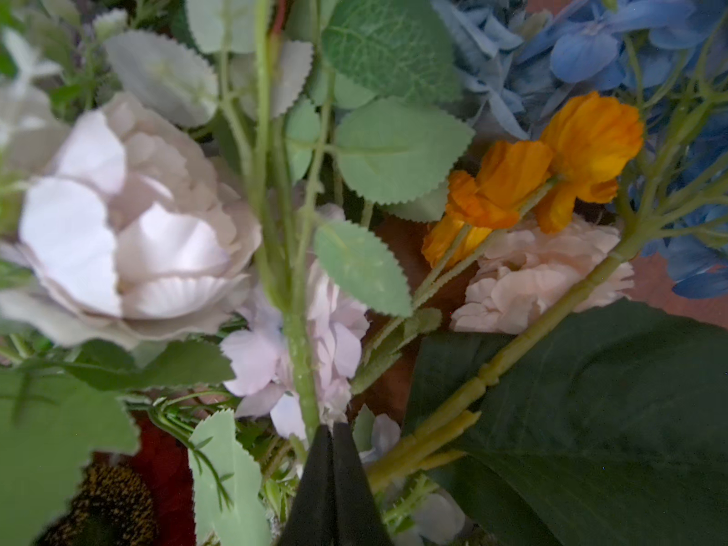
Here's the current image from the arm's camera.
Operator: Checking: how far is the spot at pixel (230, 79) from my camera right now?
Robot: ~69 millimeters
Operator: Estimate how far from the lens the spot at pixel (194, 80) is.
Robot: ~67 millimeters
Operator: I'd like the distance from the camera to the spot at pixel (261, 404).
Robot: ~94 millimeters
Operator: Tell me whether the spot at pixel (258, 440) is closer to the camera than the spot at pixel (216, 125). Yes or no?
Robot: No
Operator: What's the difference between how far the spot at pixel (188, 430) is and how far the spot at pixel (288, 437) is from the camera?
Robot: ~30 millimeters
